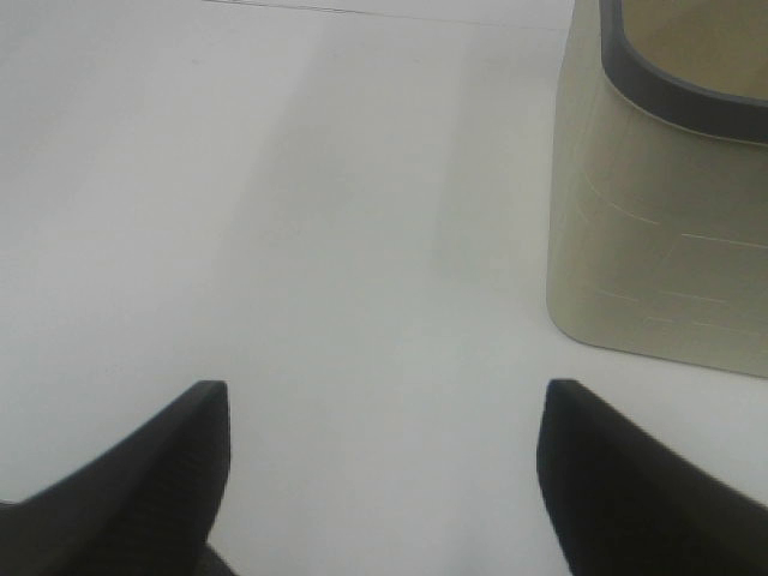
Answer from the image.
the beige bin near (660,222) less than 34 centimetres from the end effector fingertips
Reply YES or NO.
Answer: YES.
